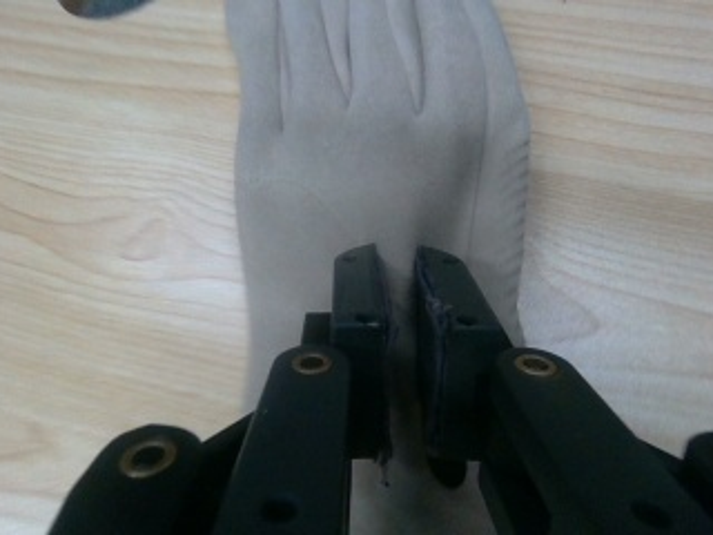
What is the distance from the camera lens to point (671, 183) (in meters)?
0.134

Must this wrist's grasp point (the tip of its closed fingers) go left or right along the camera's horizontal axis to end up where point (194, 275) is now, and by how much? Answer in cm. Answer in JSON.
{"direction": "left", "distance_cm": 5.2}

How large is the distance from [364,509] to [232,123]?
120 mm

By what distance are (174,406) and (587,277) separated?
11.1 cm

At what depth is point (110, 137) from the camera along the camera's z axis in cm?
15.8

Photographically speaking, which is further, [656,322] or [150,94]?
[150,94]

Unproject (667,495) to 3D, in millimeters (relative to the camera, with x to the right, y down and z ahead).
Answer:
(31, 23, 48)

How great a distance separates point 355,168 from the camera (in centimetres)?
11.7

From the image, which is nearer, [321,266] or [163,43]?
[321,266]

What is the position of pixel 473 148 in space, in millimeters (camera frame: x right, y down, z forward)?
(28, -28, 116)

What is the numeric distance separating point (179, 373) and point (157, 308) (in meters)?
0.020

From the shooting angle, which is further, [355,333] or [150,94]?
[150,94]

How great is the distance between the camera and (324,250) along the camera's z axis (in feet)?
0.356

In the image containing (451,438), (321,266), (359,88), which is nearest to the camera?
(451,438)

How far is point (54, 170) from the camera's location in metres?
0.155

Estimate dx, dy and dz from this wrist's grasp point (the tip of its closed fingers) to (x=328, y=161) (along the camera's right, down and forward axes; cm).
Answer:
(-1.4, -3.3, 0.9)

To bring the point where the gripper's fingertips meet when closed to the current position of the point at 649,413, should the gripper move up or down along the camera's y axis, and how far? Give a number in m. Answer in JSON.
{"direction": "down", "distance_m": 0.027}

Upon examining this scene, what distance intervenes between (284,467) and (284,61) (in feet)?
0.438

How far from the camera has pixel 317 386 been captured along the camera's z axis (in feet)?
0.218

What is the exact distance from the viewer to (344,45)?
0.493 feet

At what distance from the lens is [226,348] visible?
0.125 meters

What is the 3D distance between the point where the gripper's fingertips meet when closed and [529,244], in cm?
4.4

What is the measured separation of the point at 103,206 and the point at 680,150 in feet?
0.559

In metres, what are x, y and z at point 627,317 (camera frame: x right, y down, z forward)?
(0.067, 0.012, 0.121)

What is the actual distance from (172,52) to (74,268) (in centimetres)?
8.5

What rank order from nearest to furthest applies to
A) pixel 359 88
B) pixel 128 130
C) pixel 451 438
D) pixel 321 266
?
pixel 451 438, pixel 321 266, pixel 359 88, pixel 128 130

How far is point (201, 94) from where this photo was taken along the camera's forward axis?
0.161 meters
